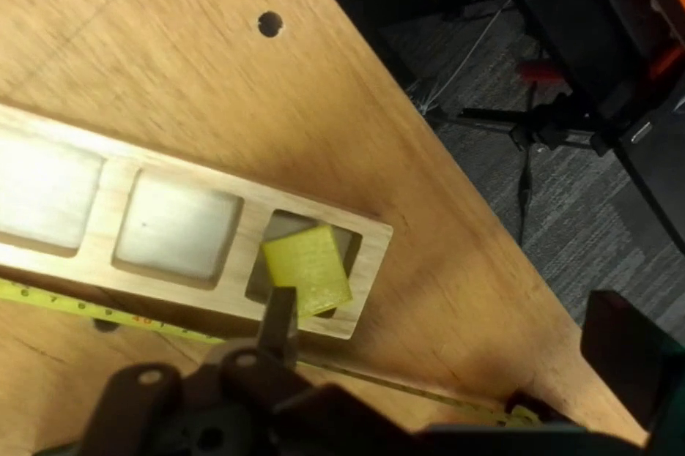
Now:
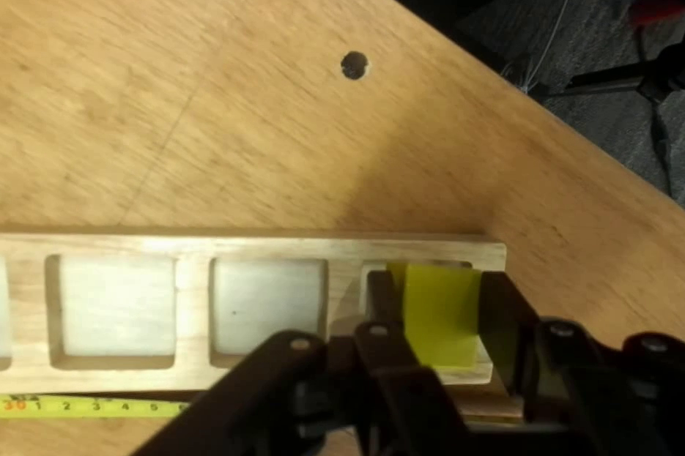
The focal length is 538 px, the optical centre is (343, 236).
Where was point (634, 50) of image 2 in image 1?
[525, 104]
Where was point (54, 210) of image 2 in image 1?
out of view
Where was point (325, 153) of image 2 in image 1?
[224, 94]
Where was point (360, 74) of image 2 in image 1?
[274, 33]
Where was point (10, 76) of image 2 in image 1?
out of view
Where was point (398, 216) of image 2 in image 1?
[276, 169]
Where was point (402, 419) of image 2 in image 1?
on the gripper
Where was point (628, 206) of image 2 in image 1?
[463, 214]
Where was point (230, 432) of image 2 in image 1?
on the gripper
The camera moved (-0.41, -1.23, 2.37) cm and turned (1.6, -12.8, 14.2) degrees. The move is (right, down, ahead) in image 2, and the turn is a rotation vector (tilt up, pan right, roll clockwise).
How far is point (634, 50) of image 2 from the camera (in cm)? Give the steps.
Match in image 1: (525, 104)
Lens distortion: small
With the camera's turn undone = (525, 104) rotated by (-1.6, 12.8, -14.2) degrees = (627, 47)
Parallax in x = 627 − 634 = -7 px, too small to triangulate
Estimated depth ≈ 111.1 cm
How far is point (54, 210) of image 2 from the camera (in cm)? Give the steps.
Match in image 1: out of view, so can't triangulate
Estimated depth ≈ 17.7 cm
